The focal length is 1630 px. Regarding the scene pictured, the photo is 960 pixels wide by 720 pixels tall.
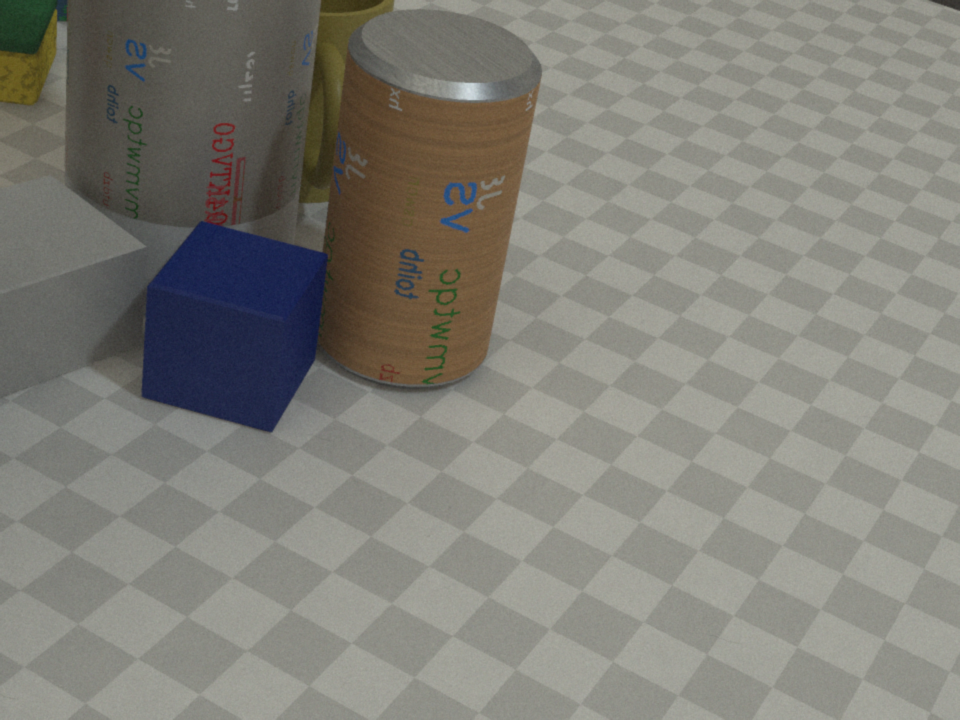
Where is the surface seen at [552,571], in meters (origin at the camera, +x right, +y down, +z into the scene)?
(0.023, 0.068, 0.521)

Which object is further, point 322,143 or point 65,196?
point 322,143

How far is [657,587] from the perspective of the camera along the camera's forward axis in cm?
52.3

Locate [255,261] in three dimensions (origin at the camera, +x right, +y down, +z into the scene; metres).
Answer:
(-0.077, -0.034, 0.556)

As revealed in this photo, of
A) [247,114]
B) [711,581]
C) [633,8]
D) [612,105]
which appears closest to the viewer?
[711,581]

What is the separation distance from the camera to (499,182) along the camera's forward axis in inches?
21.66

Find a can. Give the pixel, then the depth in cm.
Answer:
[423, 194], 54.2 cm

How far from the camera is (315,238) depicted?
669 mm

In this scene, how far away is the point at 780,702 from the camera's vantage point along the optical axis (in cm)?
48.9

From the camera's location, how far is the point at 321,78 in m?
0.659

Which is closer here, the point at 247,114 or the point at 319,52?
the point at 247,114

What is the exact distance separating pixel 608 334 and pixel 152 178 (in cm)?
18.8

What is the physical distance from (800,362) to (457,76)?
8.04 inches

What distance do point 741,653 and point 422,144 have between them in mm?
191

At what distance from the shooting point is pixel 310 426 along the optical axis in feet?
1.850

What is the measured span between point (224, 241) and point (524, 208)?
0.624 feet

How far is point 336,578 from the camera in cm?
50.3

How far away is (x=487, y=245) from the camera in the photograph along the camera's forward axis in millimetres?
564
